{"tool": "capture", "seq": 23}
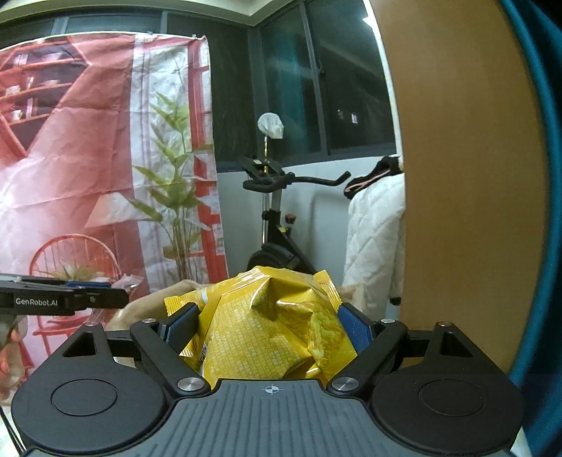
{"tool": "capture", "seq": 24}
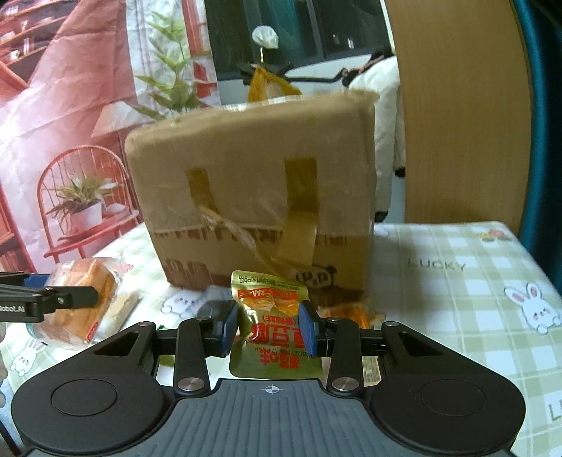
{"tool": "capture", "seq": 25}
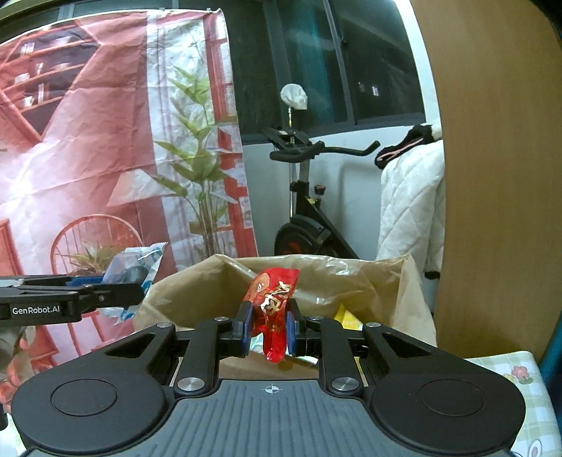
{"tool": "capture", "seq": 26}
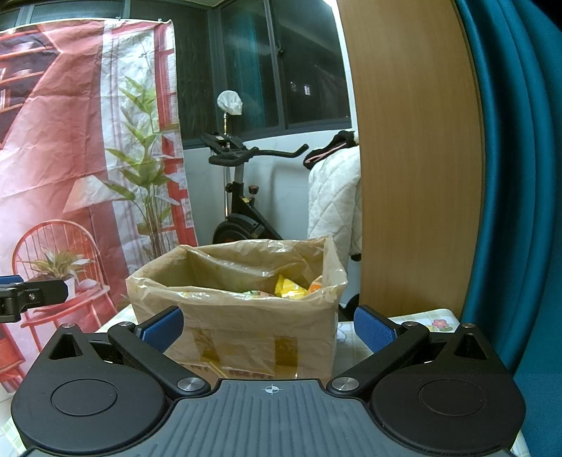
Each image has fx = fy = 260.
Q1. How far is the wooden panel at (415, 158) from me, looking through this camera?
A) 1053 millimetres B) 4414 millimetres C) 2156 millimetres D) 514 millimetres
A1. D) 514 millimetres

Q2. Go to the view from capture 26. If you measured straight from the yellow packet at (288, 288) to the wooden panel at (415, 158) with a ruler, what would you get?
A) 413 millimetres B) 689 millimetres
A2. A) 413 millimetres

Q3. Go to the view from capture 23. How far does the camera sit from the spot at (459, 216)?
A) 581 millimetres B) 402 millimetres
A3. B) 402 millimetres

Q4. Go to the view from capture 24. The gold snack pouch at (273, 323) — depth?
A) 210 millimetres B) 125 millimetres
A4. B) 125 millimetres

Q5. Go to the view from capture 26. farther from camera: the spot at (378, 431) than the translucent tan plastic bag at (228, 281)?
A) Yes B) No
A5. B) No

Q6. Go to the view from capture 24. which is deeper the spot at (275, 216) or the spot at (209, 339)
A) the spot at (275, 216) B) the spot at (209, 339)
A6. A) the spot at (275, 216)

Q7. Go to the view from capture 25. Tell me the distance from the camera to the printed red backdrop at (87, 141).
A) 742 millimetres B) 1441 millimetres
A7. A) 742 millimetres

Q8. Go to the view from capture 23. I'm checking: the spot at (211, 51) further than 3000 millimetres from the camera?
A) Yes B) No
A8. B) No

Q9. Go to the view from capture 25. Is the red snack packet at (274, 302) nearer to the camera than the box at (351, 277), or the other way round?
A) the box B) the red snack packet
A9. B) the red snack packet

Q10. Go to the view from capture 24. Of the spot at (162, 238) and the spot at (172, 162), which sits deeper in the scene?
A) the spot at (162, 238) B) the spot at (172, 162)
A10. A) the spot at (162, 238)

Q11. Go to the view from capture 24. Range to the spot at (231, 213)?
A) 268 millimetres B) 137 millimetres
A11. A) 268 millimetres

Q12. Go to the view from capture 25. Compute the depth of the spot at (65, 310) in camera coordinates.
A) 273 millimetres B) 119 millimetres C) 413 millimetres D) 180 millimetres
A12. B) 119 millimetres

